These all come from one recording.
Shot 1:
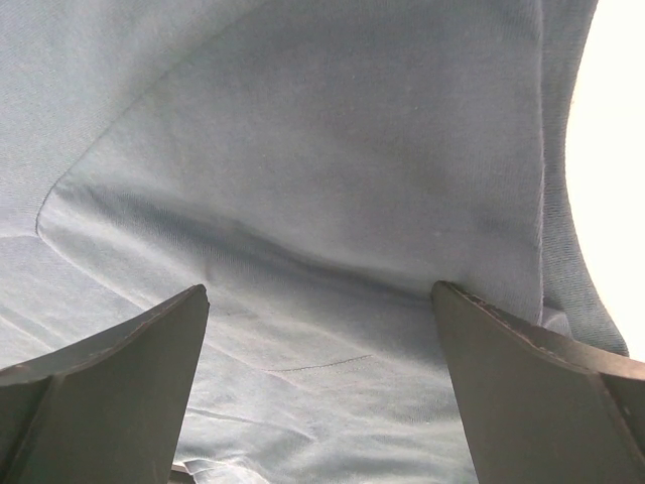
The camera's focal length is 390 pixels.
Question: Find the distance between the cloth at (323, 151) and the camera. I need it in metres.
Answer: 0.127

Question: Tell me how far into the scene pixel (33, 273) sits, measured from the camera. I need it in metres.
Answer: 0.222

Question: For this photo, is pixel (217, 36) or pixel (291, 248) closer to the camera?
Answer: pixel (217, 36)

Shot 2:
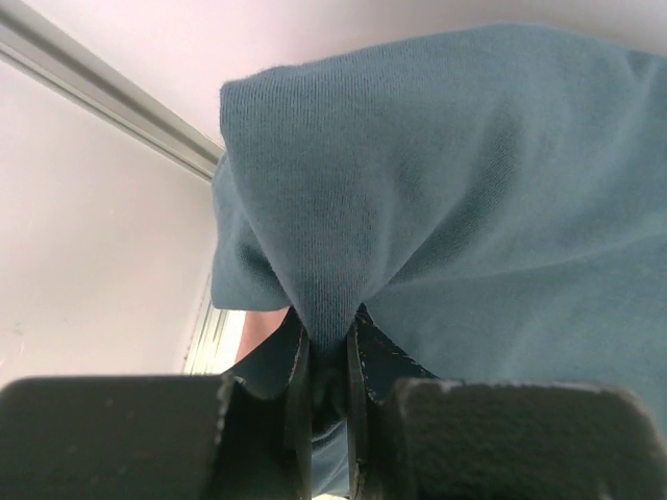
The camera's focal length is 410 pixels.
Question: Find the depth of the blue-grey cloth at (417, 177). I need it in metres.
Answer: 0.124

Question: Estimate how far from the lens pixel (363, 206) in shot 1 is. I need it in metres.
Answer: 0.134

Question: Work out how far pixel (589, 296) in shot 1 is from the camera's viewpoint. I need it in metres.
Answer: 0.132

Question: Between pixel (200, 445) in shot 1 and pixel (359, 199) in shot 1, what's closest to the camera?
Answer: pixel (359, 199) in shot 1

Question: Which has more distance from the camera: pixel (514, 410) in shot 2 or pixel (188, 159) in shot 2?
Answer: pixel (188, 159) in shot 2

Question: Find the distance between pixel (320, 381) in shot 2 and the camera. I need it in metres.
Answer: 0.109

